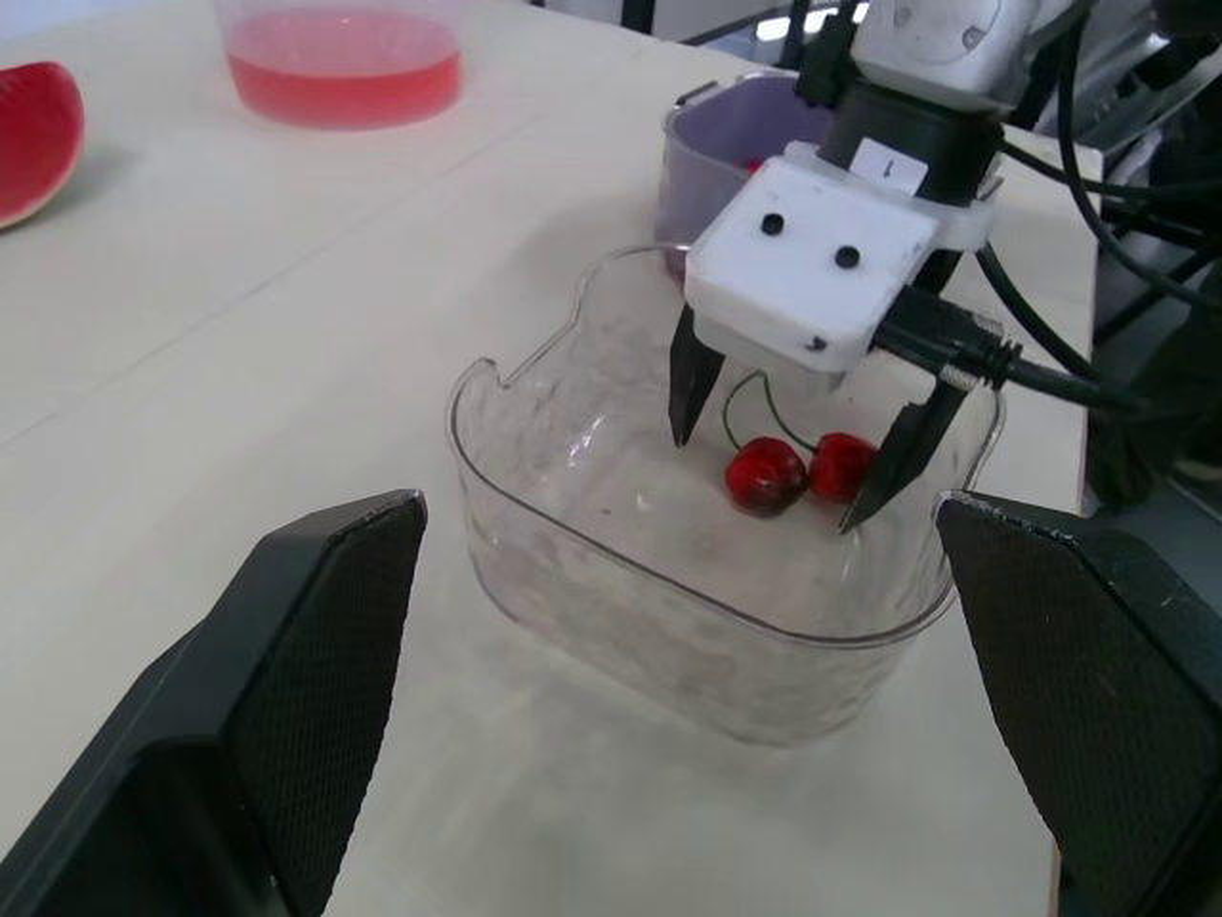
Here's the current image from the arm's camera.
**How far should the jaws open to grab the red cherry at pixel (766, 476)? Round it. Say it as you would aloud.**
Three centimetres

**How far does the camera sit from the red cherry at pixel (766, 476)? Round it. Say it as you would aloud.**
Twenty-eight centimetres

